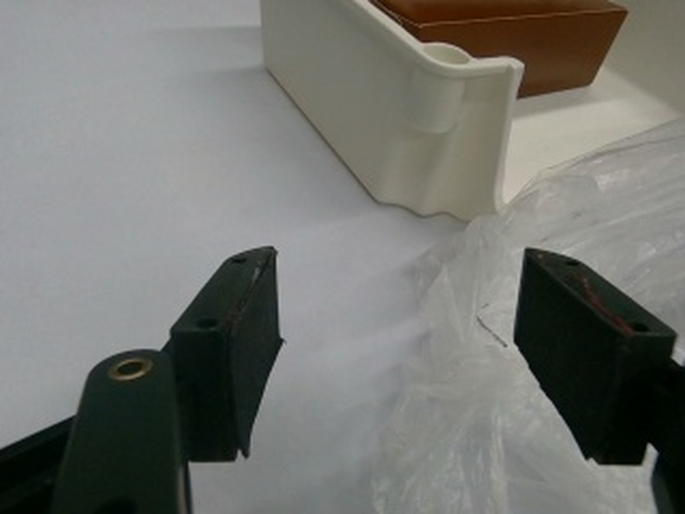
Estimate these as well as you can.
Q1. I'd like the distance from the camera to the spot at 379,337. (Unit: metres) No need to be exact. Answer in JSON.
A1. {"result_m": 0.17}

Q2. I'd like the distance from the camera to the spot at 28,172. (Unit: metres) No need to be exact. Answer in JSON.
A2. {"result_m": 0.20}

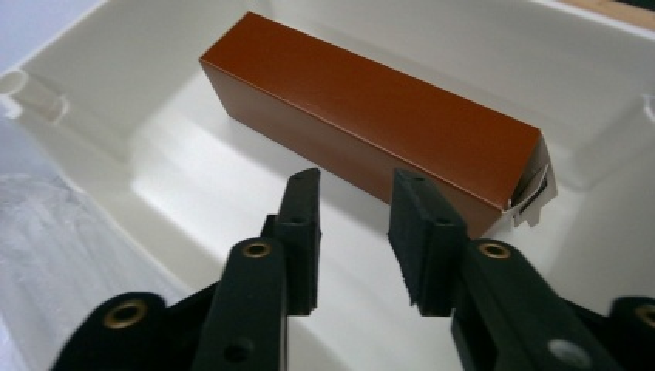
Q3. I'd like the distance from the camera to the spot at 115,82. (Unit: metres) No need to be exact. Answer in JSON.
A3. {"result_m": 0.22}

Q4. I'd like the distance from the camera to the spot at 462,65. (Unit: metres) No need to be exact. Answer in JSON.
A4. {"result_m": 0.21}

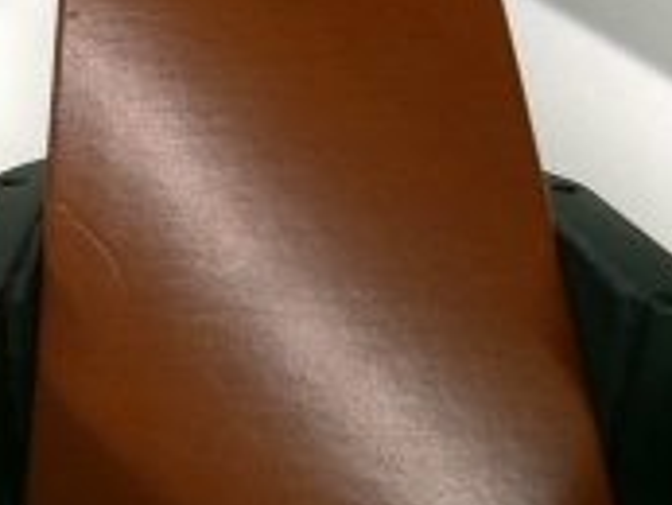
Q5. I'd like the distance from the camera to the spot at 627,130. (Unit: metres) No need to be exact. Answer in JSON.
A5. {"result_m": 0.21}

Q6. I'd like the distance from the camera to the spot at 9,79. (Unit: metres) No need to be exact. Answer in JSON.
A6. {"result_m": 0.21}

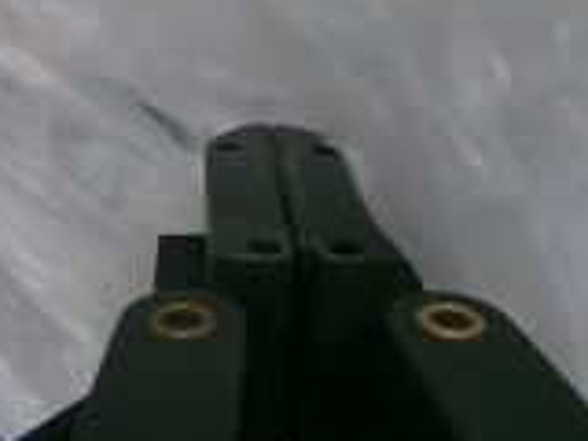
Q7. I'd like the distance from the camera to the spot at 86,31. (Unit: metres) No need to be exact. Answer in JSON.
A7. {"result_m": 0.12}

Q8. I'd like the distance from the camera to the spot at 516,218. (Unit: metres) No need to be exact. Answer in JSON.
A8. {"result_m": 0.11}

